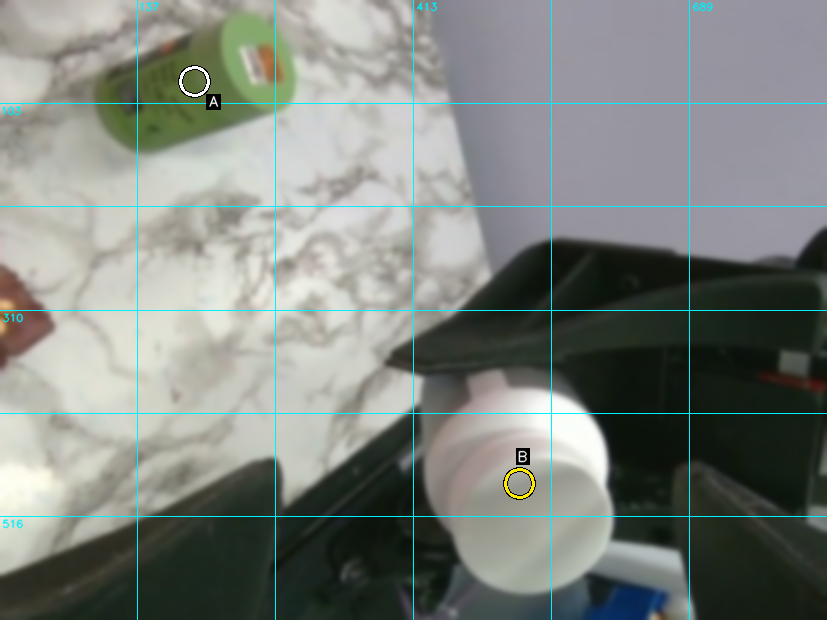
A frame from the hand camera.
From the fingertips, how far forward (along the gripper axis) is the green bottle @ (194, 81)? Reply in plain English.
That'd be 10.2 inches.
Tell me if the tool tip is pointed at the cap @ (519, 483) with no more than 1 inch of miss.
yep
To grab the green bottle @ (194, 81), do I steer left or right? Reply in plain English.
Hmm, left.
